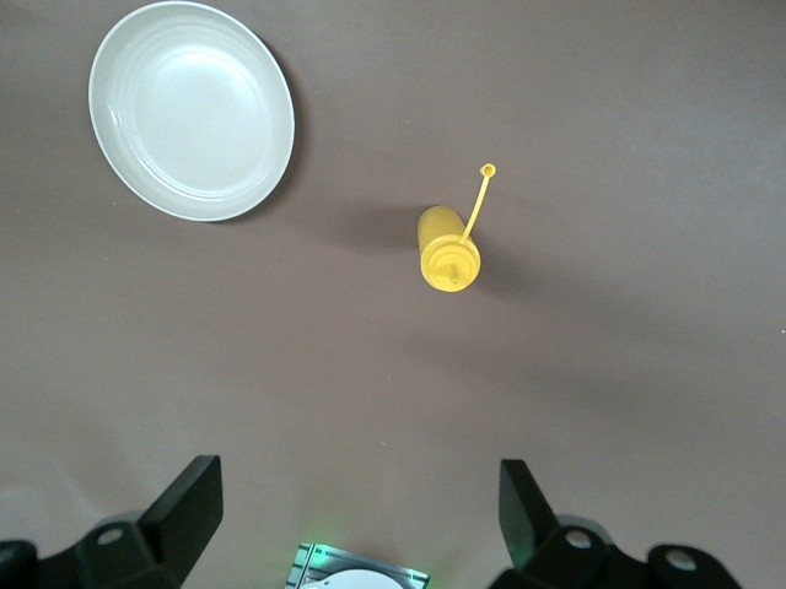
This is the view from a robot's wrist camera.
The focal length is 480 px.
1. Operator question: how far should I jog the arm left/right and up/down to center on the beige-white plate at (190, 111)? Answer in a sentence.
Lining the jaws up with the beige-white plate at (190, 111) requires a translation of 191 mm to the left and 208 mm up.
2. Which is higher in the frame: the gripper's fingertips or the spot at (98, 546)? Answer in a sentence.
The gripper's fingertips are higher in the frame.
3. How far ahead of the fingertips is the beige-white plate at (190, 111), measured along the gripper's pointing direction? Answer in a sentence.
The axial distance from the jaws to the beige-white plate at (190, 111) is 335 mm.
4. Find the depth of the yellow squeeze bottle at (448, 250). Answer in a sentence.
The estimated depth of the yellow squeeze bottle at (448, 250) from the camera is 367 mm.
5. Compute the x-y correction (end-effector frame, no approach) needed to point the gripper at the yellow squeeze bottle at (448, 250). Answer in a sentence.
Lining the jaws up with the yellow squeeze bottle at (448, 250) requires a translation of 53 mm to the right and 71 mm up.
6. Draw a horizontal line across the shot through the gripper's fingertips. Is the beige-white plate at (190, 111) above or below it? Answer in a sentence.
The beige-white plate at (190, 111) appears above the gripper's fingertips in the shot.
